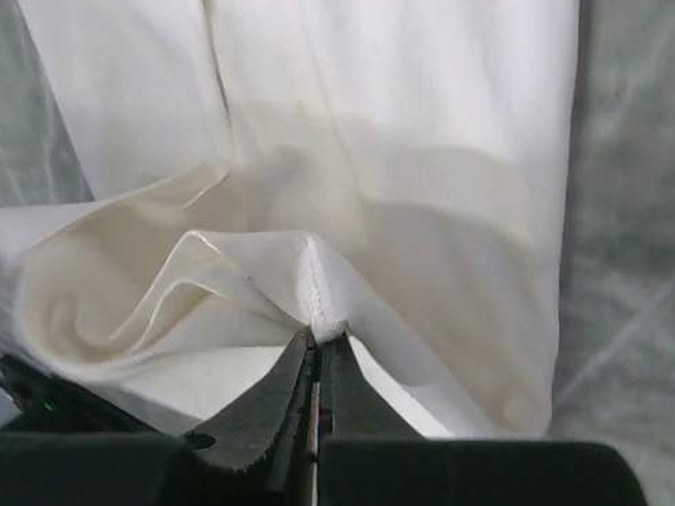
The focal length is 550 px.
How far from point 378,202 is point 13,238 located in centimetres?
14.0

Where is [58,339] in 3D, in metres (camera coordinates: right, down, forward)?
(-0.106, 0.033, 0.204)

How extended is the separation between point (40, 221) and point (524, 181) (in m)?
0.175

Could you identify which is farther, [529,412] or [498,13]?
[529,412]

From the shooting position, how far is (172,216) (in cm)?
22.0

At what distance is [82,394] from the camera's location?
0.459 metres

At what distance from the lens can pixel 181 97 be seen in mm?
215

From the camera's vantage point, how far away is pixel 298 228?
8.36 inches

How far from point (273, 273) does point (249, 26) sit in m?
0.084

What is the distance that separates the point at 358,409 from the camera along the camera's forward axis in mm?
88

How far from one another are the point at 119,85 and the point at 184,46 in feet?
0.162

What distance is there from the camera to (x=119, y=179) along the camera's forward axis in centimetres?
26.4

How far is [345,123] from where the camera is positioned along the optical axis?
0.584 feet

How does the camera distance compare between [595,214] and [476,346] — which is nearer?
[595,214]

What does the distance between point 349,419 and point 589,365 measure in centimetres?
12.7

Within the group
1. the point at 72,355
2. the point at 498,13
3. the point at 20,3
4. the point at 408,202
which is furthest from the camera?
the point at 20,3

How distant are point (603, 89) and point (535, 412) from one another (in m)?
0.109

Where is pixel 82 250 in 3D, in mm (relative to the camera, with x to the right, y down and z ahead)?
(-101, -1, 215)

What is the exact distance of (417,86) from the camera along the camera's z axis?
0.159 metres

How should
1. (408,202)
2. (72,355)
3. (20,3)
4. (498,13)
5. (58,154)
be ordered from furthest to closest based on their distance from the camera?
(58,154) → (20,3) → (72,355) → (408,202) → (498,13)

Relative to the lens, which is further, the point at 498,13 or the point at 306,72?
the point at 306,72

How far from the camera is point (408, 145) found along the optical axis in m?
0.169

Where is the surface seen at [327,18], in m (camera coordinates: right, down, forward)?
(-0.003, -0.070, 0.164)
